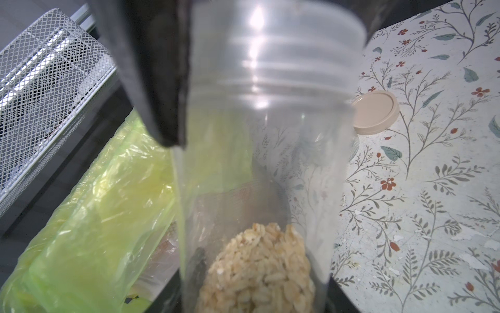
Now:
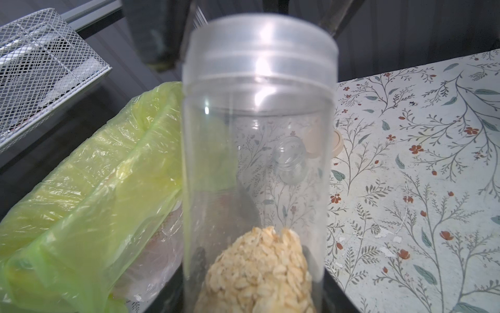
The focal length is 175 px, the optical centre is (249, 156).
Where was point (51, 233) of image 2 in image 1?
[40, 261]
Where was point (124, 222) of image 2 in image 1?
[116, 241]
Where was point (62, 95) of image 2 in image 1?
[83, 98]
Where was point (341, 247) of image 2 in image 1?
[398, 248]
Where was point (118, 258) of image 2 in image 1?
[120, 277]
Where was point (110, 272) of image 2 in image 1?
[115, 291]
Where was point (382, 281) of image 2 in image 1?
[465, 302]
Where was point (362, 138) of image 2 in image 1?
[429, 99]
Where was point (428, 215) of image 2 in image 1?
out of view
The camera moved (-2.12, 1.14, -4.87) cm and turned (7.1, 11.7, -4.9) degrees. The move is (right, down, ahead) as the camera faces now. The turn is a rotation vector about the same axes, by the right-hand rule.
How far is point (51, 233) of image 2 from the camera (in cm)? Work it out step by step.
In image 1: (40, 261)
Lens distortion: small, but non-square pixels can throw off triangulation
Estimated depth ~ 12.5 cm
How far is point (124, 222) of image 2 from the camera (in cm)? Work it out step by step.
In image 1: (116, 241)
Lens distortion: small
Corrected for the turn = (116, 241) rotated by (-7.1, -11.7, 4.9) degrees = (22, 276)
Parallax in x = 22 - 124 = -102 px
Pixels from centre = 22 - 249 = -227 px
Depth = (focal length * move right - pixels from centre * move ahead) / parallax = (175 * (-2.12) - (-227) * (-4.87)) / (-102) = (-371 - 1105.49) / (-102) = -1476.49 / (-102) = 14.5 cm
